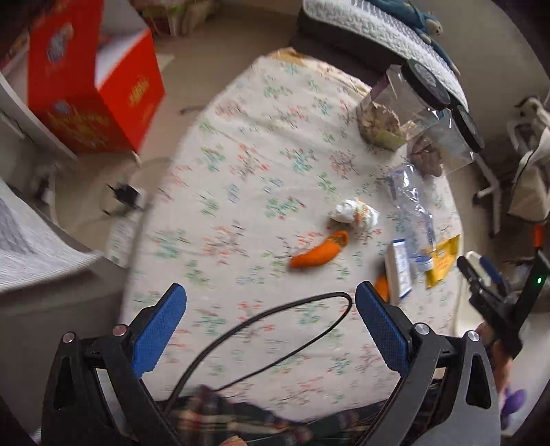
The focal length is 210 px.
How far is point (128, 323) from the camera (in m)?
0.214
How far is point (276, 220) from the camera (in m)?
0.278
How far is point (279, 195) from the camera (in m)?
0.285
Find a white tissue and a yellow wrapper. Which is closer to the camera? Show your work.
White tissue: at (354, 212), depth ≈ 27.3 cm
Yellow wrapper: at (443, 257), depth ≈ 32.4 cm
Compare the depths: 27.3 < 32.4
Closer to the camera: white tissue
